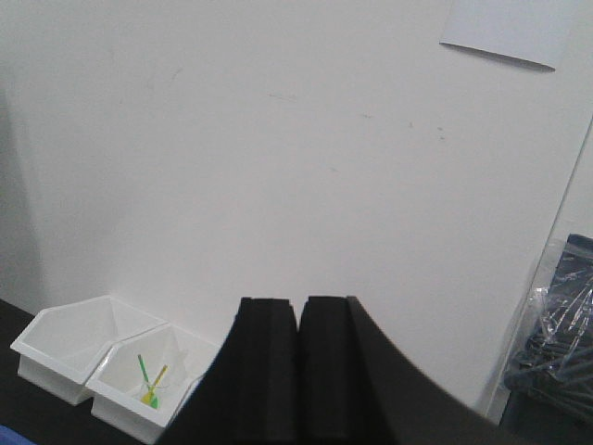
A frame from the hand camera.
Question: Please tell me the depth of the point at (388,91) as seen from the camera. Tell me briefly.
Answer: The point at (388,91) sits about 35.6 inches away.

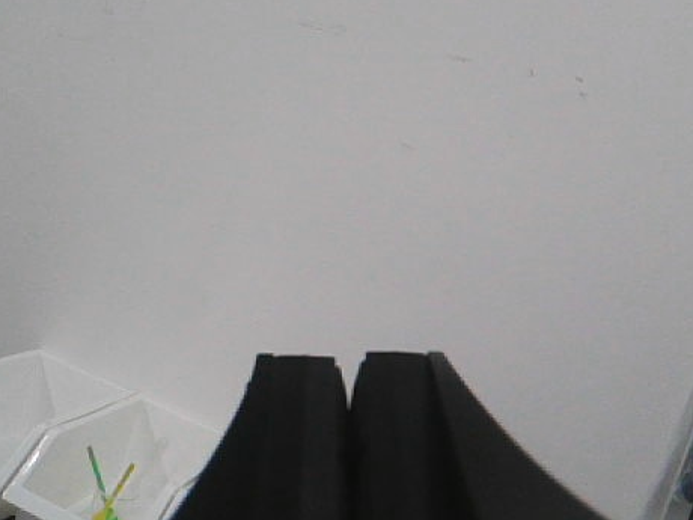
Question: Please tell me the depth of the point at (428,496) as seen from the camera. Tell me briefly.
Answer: The point at (428,496) sits about 3.4 inches away.

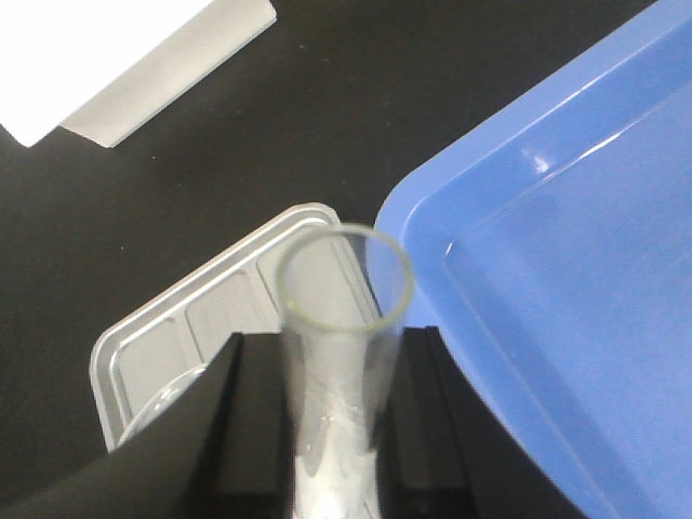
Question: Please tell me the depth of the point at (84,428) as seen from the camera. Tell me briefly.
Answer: The point at (84,428) sits about 10.9 inches away.

